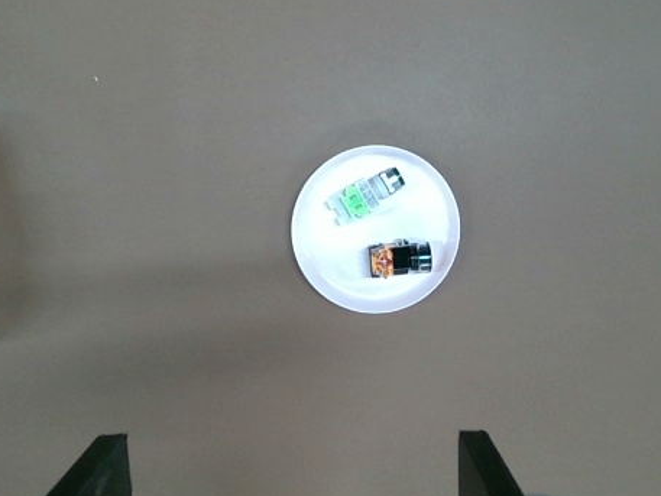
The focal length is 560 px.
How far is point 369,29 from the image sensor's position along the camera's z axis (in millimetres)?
599

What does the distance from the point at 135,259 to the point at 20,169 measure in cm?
15.9

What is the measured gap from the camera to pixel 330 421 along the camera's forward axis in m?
0.656

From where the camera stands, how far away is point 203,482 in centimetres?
66.3

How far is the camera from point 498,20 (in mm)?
600

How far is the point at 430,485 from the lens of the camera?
2.191ft

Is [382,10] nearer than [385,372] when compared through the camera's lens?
Yes

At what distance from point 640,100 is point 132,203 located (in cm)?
57.4

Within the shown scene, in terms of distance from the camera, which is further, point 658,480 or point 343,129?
point 658,480

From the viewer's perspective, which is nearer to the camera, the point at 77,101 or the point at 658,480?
the point at 77,101

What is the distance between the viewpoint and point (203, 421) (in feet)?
2.143

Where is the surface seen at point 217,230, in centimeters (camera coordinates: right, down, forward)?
(-12.6, -1.9, 62.5)

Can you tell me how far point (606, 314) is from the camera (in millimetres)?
643

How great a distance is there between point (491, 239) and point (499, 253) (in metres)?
0.020

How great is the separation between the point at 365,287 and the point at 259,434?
21.4 cm

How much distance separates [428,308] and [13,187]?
48.4 centimetres

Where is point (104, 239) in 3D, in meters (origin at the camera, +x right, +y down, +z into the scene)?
(-0.252, -0.010, 0.624)

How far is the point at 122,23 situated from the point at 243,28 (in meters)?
0.131

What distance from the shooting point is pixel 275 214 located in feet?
2.046

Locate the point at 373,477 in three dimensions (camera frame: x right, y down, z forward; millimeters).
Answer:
(51, 273, 665)

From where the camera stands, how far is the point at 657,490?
67.3cm
